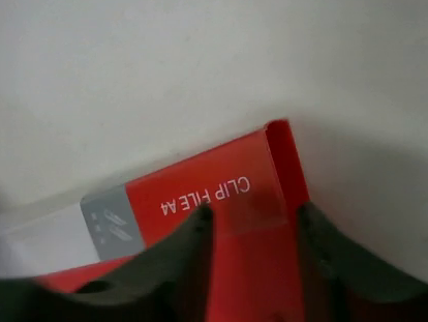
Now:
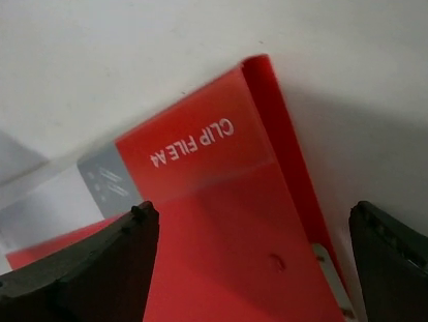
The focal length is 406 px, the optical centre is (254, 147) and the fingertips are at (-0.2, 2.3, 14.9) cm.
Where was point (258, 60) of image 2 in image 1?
[279, 124]
